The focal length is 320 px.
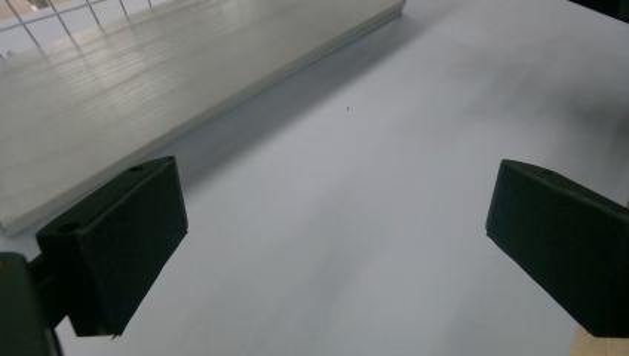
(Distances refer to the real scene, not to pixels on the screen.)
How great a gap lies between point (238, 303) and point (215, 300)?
0.039 ft

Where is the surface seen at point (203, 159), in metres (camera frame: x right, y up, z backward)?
(-0.077, 0.013, -0.224)

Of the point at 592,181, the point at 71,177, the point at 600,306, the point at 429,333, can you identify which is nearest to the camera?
the point at 600,306

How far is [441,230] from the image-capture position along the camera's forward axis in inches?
8.08

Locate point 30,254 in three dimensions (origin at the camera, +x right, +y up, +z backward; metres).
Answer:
(-0.158, -0.042, -0.177)

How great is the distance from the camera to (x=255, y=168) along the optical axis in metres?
0.223

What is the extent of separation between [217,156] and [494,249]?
0.193m

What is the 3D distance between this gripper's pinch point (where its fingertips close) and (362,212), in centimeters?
10.2

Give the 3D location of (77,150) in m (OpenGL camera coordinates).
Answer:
(-0.150, 0.018, -0.203)

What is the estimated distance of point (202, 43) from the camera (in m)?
0.277

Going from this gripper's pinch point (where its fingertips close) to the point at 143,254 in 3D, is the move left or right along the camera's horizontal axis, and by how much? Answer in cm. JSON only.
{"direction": "left", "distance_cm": 5.0}

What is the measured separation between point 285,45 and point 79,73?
0.164 m

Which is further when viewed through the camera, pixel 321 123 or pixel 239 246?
pixel 321 123

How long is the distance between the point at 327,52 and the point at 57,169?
0.229 metres

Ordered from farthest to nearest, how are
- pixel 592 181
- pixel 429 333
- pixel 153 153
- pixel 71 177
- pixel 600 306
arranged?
pixel 592 181
pixel 153 153
pixel 71 177
pixel 429 333
pixel 600 306

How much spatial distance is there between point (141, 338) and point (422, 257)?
0.158 metres

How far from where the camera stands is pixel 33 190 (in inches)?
7.25

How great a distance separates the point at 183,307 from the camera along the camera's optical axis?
16.7 cm

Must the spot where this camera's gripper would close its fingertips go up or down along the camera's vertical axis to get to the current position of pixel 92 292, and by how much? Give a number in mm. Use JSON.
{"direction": "down", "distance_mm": 20}

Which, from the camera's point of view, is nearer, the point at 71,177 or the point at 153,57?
the point at 71,177

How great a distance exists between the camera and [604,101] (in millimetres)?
295

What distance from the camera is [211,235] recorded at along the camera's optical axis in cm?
19.2

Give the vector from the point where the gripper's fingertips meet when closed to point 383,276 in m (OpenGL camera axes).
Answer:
(0.030, -0.055, -0.074)

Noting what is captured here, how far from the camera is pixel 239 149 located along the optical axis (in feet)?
0.759

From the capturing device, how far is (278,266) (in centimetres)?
18.4

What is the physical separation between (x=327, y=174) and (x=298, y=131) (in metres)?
0.045

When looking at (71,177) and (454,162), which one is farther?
(454,162)
